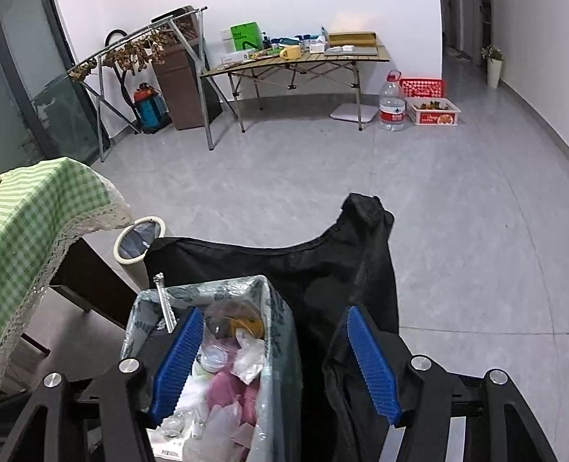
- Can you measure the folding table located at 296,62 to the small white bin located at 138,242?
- They're about 122.5 cm apart.
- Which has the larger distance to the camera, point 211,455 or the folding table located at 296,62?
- I think the folding table located at 296,62.
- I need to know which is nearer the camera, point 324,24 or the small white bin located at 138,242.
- It looks like the small white bin located at 138,242 is nearer.
